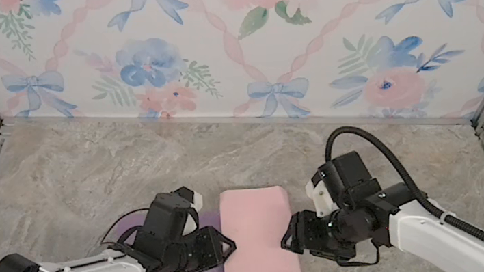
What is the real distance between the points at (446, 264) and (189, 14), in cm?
72.2
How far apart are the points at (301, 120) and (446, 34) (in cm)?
37.1
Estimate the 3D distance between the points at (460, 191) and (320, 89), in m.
0.387
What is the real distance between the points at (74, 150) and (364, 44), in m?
0.701
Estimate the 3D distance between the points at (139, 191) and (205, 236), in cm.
31.3
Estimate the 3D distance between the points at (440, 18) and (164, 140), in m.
0.656
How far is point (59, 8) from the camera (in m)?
1.053
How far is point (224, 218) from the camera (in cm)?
97.6
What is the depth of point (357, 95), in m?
1.240
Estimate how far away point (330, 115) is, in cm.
128.5
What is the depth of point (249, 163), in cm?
117.4
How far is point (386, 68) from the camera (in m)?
1.178
